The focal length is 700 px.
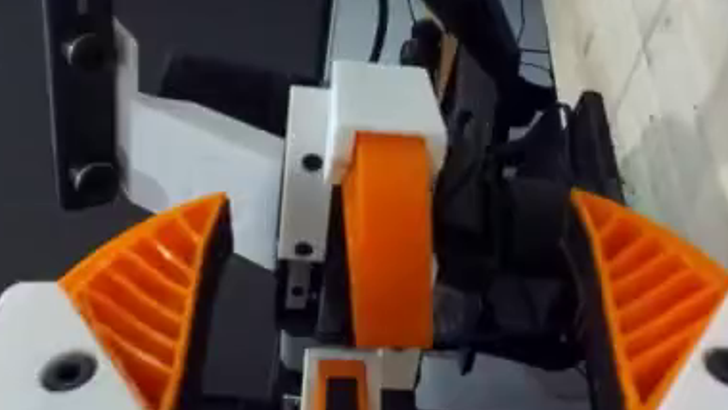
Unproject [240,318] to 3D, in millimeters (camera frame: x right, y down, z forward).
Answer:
(-384, 354, 2211)

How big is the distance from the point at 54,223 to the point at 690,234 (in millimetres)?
2368

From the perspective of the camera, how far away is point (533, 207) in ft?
1.366

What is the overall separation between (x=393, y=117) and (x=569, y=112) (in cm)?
34.0

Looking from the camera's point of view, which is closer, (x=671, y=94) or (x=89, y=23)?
(x=89, y=23)

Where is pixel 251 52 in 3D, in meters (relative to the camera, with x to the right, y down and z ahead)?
(-0.461, -0.629, 2.871)

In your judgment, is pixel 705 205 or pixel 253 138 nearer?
pixel 253 138

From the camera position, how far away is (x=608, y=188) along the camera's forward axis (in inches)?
16.80

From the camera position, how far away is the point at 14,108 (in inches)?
102.77

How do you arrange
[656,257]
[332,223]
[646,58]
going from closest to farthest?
[656,257] → [332,223] → [646,58]

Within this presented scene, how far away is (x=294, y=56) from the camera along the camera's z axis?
2.876m

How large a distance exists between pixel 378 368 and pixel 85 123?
0.172m

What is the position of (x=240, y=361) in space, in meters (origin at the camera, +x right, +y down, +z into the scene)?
(-0.372, 0.470, 2.147)

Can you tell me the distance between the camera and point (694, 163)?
34.8cm

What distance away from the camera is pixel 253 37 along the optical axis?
291.5 centimetres

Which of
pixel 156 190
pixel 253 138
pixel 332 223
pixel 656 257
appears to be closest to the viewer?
pixel 656 257

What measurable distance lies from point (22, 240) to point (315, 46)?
1332 millimetres

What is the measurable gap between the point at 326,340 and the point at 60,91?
6.31 inches

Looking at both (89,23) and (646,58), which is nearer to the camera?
(89,23)

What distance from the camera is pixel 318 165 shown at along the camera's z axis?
26.3 centimetres

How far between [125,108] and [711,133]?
10.93 inches

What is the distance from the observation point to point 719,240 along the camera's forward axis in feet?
1.049

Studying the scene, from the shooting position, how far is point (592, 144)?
0.452m
